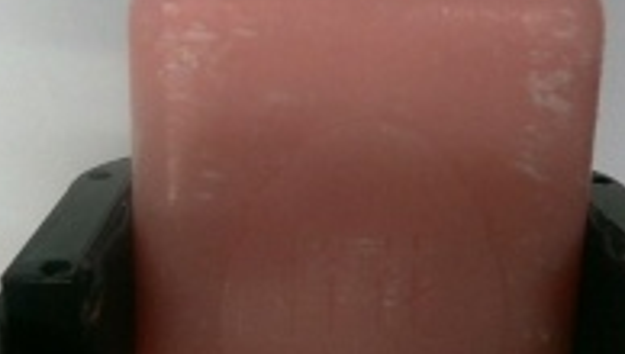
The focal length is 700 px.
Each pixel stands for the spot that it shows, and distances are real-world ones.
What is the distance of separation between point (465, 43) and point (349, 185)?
1.7 centimetres

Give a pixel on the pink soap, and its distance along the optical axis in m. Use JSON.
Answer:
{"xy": [362, 262], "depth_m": 0.070}

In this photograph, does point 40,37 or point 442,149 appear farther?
point 40,37

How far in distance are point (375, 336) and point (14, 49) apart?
136 millimetres

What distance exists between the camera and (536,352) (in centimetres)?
7.4

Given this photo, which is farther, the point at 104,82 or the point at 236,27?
the point at 104,82

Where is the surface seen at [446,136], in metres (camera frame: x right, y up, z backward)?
(0.013, 0.004, -0.068)

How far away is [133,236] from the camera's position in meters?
0.076

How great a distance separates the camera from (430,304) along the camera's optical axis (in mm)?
71

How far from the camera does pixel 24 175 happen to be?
17.4cm

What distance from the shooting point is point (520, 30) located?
0.066 metres

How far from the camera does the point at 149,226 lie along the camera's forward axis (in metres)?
0.073

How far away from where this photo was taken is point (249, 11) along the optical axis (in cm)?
6.5

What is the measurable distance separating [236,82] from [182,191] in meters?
0.013

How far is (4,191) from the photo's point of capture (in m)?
0.174

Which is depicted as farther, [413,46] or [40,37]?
[40,37]

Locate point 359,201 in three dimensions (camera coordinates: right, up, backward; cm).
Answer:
(0.4, -0.2, -6.9)
